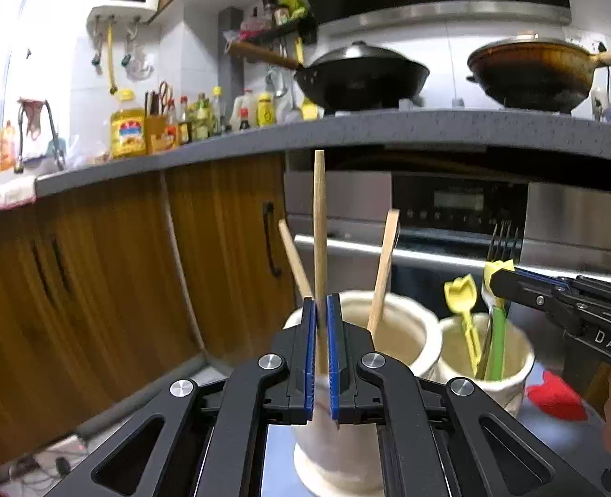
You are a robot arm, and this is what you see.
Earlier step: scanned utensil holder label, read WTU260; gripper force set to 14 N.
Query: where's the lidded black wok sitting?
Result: on the stove on the counter
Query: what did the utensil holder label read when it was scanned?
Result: WTU260
Query: How much distance lies between the chopstick at (x=319, y=225) and the surface at (x=79, y=238), point to point? No need to be exact.
Result: roughly 732mm
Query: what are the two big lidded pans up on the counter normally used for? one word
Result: cooking
Query: Depth check: is the chopstick at (x=319, y=225) in front of the surface at (x=301, y=302) from the camera's point of view?
Result: Yes
Query: In terms of distance to the camera, which is greater: the surface at (x=231, y=68) or the surface at (x=524, y=368)?
Result: The surface at (x=231, y=68), by depth.
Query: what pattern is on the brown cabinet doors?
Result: wood grain
